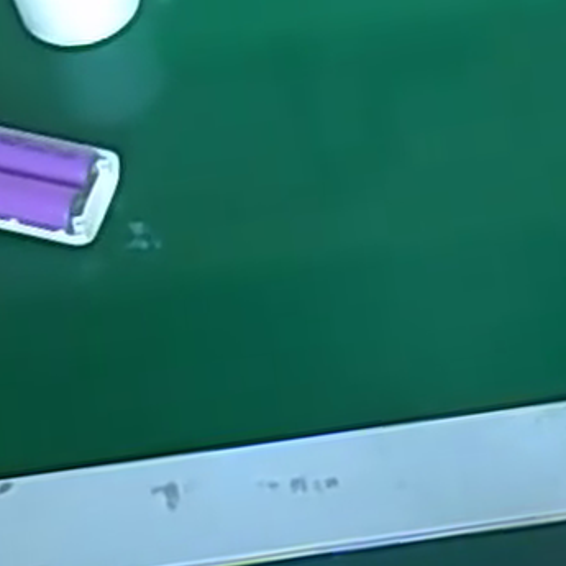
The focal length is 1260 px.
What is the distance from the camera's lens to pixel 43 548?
0.44 meters

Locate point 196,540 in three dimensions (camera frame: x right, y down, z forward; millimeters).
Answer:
(-29, 85, 439)

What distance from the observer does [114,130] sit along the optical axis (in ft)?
2.04

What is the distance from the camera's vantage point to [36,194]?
502 millimetres

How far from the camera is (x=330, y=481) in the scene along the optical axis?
1.452 feet

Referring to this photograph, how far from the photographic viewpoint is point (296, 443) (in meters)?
0.45

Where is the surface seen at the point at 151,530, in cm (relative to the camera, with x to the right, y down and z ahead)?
(-4.4, 8.3, 44.1)

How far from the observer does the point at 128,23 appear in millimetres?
583

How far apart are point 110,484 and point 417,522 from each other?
10.6 cm

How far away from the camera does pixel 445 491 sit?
43.6 cm

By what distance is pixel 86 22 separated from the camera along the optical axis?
22.06 inches

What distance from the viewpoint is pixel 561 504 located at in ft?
1.41

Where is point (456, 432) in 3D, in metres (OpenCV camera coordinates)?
(0.060, 0.051, 0.443)
